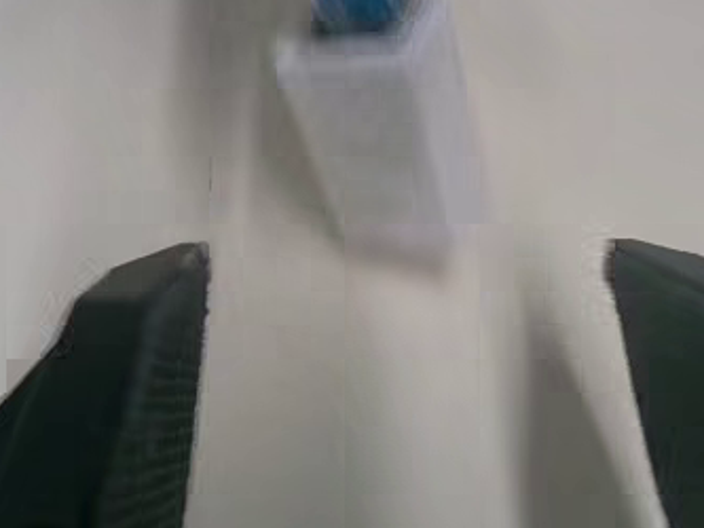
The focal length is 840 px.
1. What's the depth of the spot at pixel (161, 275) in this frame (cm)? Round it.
Looks like 8 centimeters.
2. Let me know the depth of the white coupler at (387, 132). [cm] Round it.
10 centimeters, roughly.
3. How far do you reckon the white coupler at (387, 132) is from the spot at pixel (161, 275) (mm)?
35 millimeters or so.
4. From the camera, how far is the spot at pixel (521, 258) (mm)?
It's about 123 millimeters away.
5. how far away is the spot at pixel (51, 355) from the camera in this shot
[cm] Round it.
Close to 7 centimeters.
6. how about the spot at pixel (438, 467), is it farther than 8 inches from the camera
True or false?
False.
